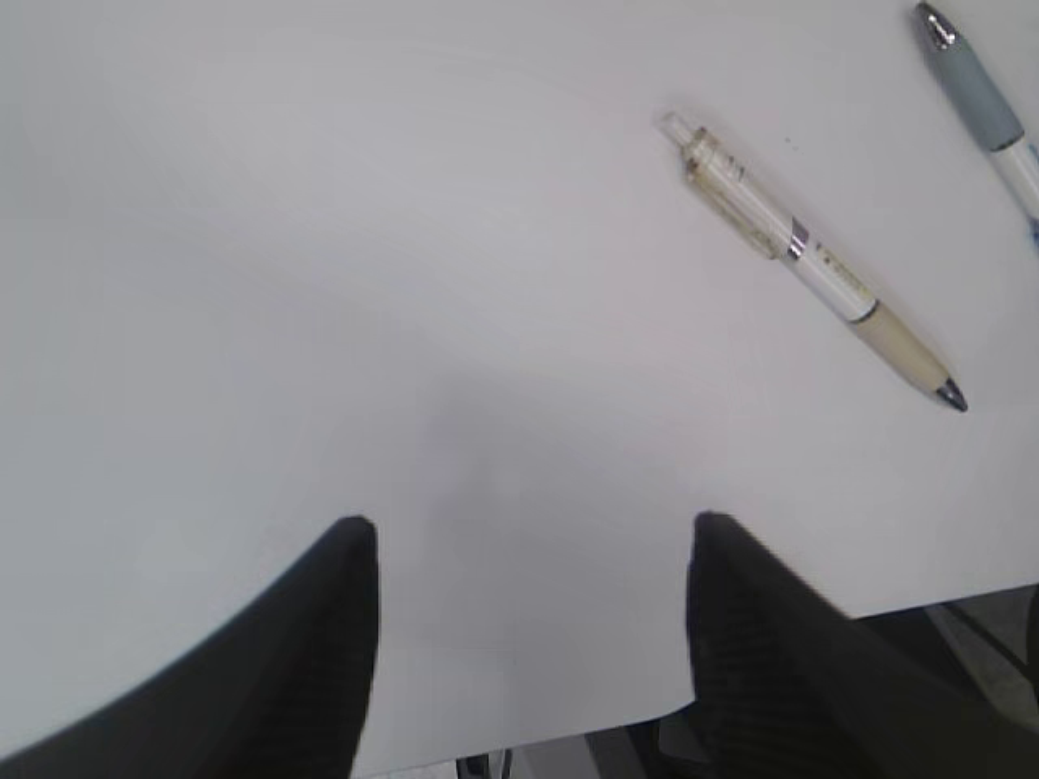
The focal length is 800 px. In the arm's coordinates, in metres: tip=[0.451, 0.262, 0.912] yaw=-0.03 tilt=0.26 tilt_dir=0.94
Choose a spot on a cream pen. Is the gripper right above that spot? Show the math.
Cream pen: pixel (812, 268)
Spot straight below the gripper: (463, 385)
Gap right in the picture ≈ 0.118 m
Gap up in the picture ≈ 0.039 m
Picture right, in the arm's axes = (cos(yaw), sin(yaw)) = (cos(-0.03), sin(-0.03)) = (1.000, -0.030)
Picture up, in the arm's axes = (-sin(yaw), cos(yaw)) = (0.030, 1.000)
Move = gap right × picture right + gap up × picture up = 0.118 × (1.000, -0.030) + 0.039 × (0.030, 1.000) = (0.119, 0.035) m
Target = tip + move = (0.451, 0.262) + (0.119, 0.035) = (0.570, 0.297) m
Length of the move = √(0.119² + 0.035²) = 0.124 m
Lined up (within 0.02 m)? 0.124 ≥ 0.02, so no
